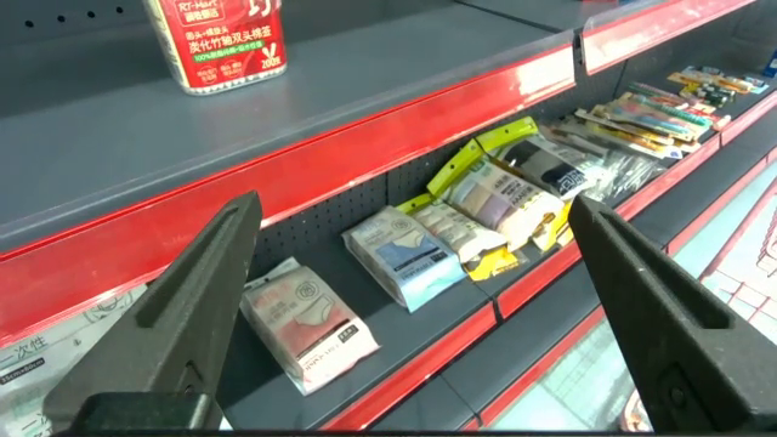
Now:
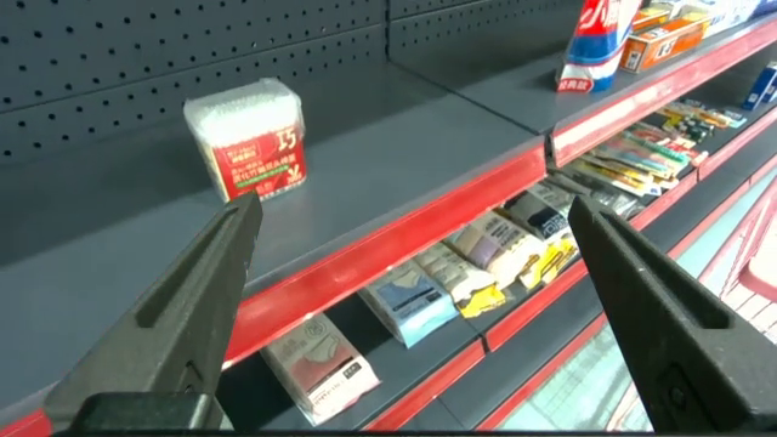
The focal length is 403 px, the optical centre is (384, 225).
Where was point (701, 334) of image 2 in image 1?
on the gripper
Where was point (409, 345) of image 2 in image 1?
[412, 309]
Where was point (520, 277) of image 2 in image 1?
[533, 238]
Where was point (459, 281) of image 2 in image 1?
[467, 240]
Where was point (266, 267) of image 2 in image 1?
[228, 145]
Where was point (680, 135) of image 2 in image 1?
[699, 101]
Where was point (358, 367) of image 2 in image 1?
[355, 330]
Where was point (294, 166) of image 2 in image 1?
[270, 45]
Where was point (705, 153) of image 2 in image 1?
[728, 117]
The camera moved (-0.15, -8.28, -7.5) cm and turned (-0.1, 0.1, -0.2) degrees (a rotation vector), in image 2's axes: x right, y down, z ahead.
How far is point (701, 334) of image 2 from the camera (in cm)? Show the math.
Same point in image 1: it moves with the camera, so can't triangulate
Depth by eye ≈ 7.8 cm
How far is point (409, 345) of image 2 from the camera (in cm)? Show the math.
Same point in image 1: (412, 309)
Lens distortion: small
With the camera's turn undone = (412, 309) rotated by (0.1, -0.1, 0.2) degrees = (411, 308)
Parallax in y = 308 - 345 = -37 px
Pixels from centre = 308 - 225 = 83 px
Depth = (focal length × move down - pixels from centre × move ahead) / parallax = (403 × (-8.28) - 83 × (-7.5)) / (-37) = (-3336.84 - (-622.5)) / (-37) = -2714.34 / (-37) = 73.4 cm
